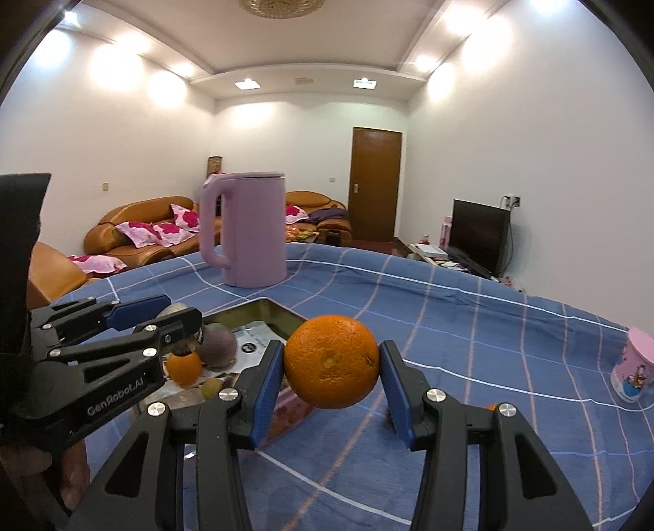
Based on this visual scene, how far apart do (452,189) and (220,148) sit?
3.917 m

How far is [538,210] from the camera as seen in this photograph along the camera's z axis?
3.457ft

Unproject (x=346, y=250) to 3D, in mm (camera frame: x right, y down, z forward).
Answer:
(32, -62, 507)

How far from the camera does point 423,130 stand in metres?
2.939

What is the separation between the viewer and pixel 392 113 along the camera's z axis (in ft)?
11.913

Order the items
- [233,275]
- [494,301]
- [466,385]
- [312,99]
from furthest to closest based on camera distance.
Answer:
1. [312,99]
2. [233,275]
3. [494,301]
4. [466,385]

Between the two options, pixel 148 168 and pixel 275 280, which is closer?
pixel 275 280

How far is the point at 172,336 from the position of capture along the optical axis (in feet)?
0.417

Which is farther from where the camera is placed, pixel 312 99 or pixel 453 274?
pixel 312 99

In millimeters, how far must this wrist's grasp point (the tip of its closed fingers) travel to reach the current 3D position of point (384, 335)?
215

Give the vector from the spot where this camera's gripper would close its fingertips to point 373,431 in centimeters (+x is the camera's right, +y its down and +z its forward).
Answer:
(3.6, 9.2, 5.4)

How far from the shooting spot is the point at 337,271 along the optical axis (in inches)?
19.01

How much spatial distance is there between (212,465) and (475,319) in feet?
1.300

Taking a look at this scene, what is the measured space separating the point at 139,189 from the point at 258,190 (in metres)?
3.042

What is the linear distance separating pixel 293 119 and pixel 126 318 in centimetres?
457.2

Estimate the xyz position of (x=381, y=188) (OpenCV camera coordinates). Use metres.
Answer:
(0.905, -1.612, 4.122)

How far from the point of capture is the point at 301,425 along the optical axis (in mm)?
187

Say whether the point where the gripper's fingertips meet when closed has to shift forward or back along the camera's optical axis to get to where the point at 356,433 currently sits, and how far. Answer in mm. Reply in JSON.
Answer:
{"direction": "forward", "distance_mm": 53}

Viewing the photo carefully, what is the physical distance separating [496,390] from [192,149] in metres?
4.495

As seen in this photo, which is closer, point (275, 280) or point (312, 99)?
point (275, 280)

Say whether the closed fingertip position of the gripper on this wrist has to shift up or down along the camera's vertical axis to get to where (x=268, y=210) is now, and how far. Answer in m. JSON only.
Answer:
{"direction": "up", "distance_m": 0.164}

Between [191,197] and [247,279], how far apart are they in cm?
393.2

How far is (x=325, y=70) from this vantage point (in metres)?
2.700

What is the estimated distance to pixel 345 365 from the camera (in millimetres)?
101

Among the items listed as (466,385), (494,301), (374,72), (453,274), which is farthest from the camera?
(374,72)

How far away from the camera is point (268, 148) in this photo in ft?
12.614

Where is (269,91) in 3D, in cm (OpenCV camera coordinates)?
(-107.2, -338.4, 343.7)
